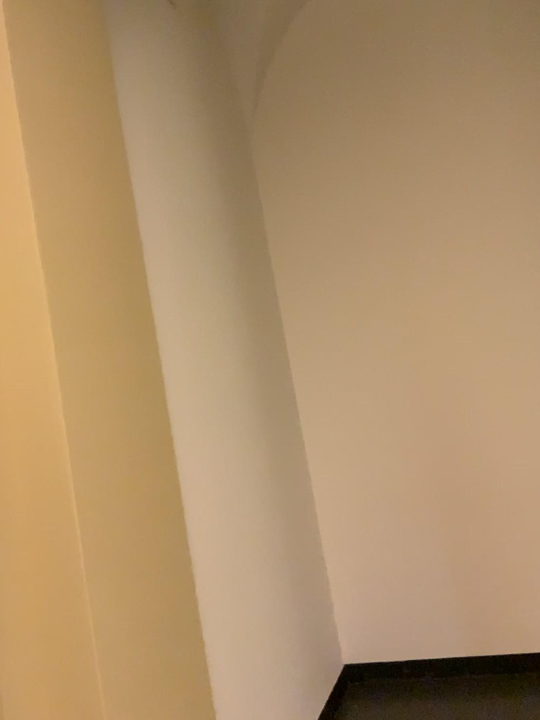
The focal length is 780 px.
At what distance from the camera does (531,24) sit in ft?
12.5

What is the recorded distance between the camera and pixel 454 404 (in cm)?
393

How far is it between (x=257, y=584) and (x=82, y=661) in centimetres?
149

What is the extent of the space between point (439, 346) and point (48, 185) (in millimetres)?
2610

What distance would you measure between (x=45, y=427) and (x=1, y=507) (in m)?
0.18

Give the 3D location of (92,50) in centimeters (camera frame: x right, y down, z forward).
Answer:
(-49, -85, 210)

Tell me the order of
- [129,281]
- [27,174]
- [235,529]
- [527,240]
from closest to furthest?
[27,174]
[129,281]
[235,529]
[527,240]

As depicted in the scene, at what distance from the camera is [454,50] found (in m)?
3.90

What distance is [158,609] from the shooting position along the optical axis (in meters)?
1.91

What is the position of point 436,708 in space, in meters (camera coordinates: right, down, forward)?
(0.73, 1.53, 3.56)

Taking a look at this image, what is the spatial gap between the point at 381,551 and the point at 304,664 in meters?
0.77

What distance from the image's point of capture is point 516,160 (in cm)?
383

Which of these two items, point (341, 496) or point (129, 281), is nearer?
point (129, 281)

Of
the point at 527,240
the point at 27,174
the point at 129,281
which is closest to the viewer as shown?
the point at 27,174

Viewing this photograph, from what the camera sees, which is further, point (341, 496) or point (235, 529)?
point (341, 496)

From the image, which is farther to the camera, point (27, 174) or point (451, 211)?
point (451, 211)

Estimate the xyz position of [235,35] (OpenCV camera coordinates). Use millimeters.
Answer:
(-176, -1657, 3908)

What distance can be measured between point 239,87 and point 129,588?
296 cm

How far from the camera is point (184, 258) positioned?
2.91 m

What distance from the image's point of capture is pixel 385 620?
4.01 metres

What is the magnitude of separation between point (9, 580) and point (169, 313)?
4.01 ft

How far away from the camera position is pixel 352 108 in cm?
406

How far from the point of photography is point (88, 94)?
6.70ft
